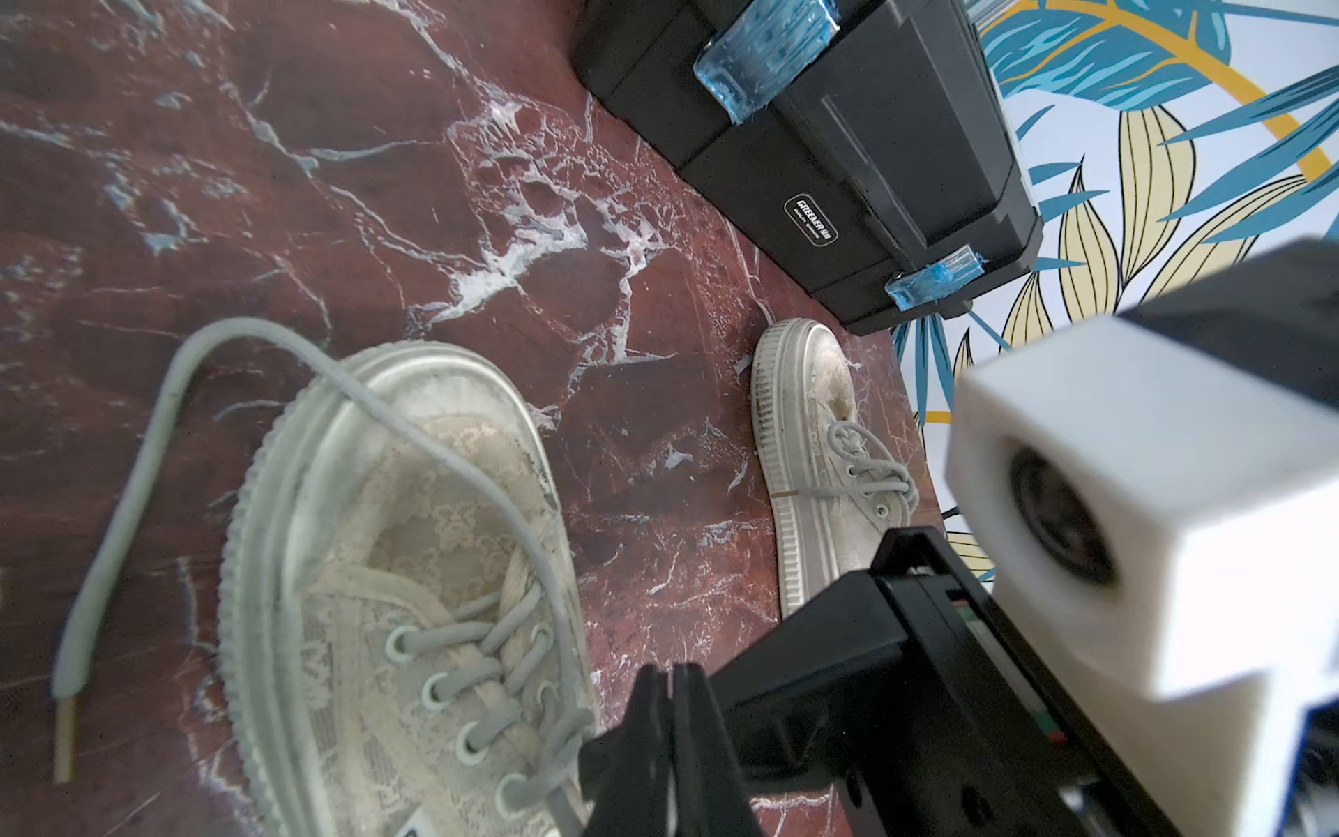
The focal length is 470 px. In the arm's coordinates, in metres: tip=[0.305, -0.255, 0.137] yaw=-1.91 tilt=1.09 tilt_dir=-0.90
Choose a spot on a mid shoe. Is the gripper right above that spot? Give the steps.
Mid shoe: at (404, 549)
Where the gripper would land: (513, 664)
Offset right in the image ≈ -0.028 m
Offset up in the image ≈ 0.029 m
Image right, in the arm's axes = (cos(yaw), sin(yaw)) = (cos(-1.91), sin(-1.91)) = (-0.333, -0.943)
Image up, in the arm's axes = (-sin(yaw), cos(yaw)) = (0.943, -0.333)
Move = offset right × image right + offset up × image up = -0.028 × (-0.333, -0.943) + 0.029 × (0.943, -0.333) = (0.037, 0.017) m
Goal = tip + move = (0.305, -0.255) + (0.037, 0.017) = (0.342, -0.238) m
Distance to move = √(0.037² + 0.017²) = 0.041 m
Lined up (within 0.02 m)? 0.041 ≥ 0.02, so no
